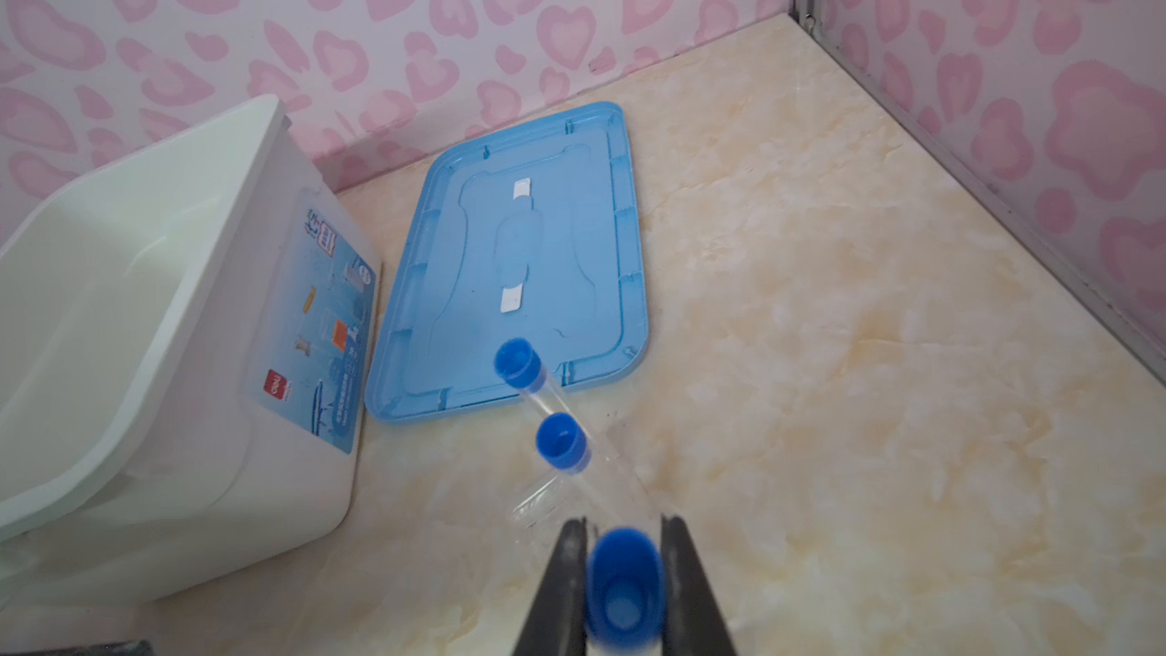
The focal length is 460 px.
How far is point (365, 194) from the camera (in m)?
0.599
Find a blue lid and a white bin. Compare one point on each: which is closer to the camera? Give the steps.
Blue lid: pixel (520, 261), depth ≈ 43.7 cm
White bin: pixel (162, 425), depth ≈ 22.5 cm
Compare the depths: 22.5 < 43.7
Closer: white bin
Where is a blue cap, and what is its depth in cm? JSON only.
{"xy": [625, 568], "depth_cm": 8.2}
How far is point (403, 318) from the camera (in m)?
0.436
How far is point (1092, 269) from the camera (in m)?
0.340
